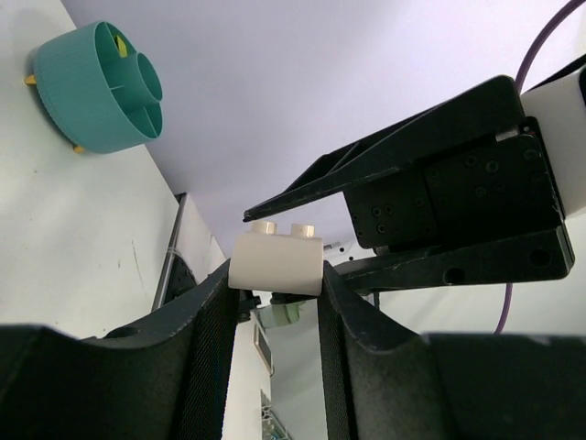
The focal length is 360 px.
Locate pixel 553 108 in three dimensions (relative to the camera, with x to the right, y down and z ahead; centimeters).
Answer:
(9.8, -4.3, 13.3)

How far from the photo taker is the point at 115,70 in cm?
42.8

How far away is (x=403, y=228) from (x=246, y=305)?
389mm

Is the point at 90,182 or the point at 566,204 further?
the point at 90,182

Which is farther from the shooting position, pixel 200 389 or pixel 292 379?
pixel 292 379

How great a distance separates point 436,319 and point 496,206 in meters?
1.24

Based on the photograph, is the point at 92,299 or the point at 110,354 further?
the point at 92,299

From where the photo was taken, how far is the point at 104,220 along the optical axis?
477 mm

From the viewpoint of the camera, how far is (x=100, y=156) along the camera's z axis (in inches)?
20.05

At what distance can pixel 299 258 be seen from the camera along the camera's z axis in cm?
12.1

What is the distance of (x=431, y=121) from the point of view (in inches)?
5.96

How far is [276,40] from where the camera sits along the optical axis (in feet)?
2.04

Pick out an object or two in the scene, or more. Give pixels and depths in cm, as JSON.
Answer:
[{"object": "white lego brick", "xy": [276, 261], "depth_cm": 12.0}, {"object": "teal-blue bowl", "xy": [101, 87], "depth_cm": 38.9}]

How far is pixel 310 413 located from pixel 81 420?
1.79 meters

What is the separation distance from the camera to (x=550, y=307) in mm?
1202

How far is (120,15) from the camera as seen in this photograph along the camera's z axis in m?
0.57

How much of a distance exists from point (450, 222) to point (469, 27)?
0.63 m

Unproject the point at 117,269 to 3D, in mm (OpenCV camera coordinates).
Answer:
(-233, 63, 477)
